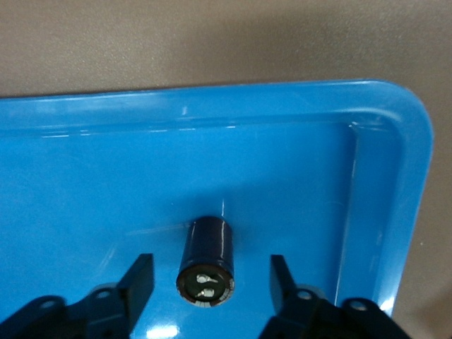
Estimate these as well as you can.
Of the capacitor near (206, 261) and the blue tray near (106, 176), nearest the camera position is the capacitor.
A grasp on the capacitor near (206, 261) requires a jaw opening of about 3cm.
Taking its longest dimension, the capacitor near (206, 261) measures about 5cm.
A string stretched from the blue tray near (106, 176) to the capacitor near (206, 261) would measure 8cm.
